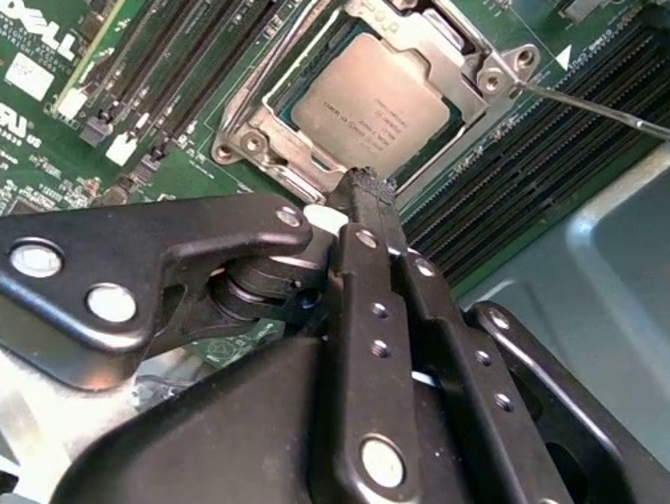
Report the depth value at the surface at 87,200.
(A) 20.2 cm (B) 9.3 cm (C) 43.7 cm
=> A
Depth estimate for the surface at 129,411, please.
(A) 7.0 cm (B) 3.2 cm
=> A
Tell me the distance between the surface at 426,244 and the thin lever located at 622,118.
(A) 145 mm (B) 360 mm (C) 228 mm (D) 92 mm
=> D
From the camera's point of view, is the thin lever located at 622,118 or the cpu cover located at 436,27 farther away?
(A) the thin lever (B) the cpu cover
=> B
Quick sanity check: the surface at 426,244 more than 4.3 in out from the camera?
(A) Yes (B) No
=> A
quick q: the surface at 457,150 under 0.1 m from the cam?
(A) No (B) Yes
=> A
